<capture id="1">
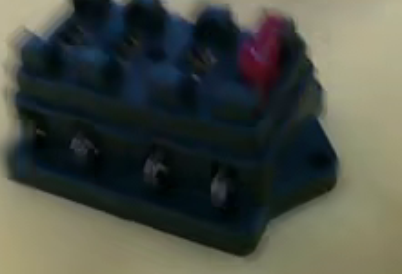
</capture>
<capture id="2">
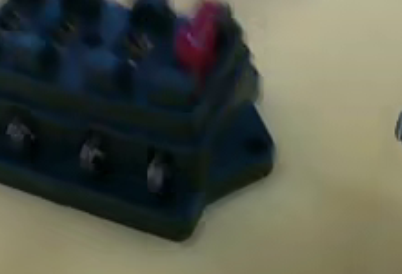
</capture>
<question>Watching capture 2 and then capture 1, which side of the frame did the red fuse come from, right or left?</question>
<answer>Left.</answer>
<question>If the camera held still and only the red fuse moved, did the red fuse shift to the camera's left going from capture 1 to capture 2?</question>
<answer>Yes.</answer>
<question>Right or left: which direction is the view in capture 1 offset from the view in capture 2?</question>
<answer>Left.</answer>
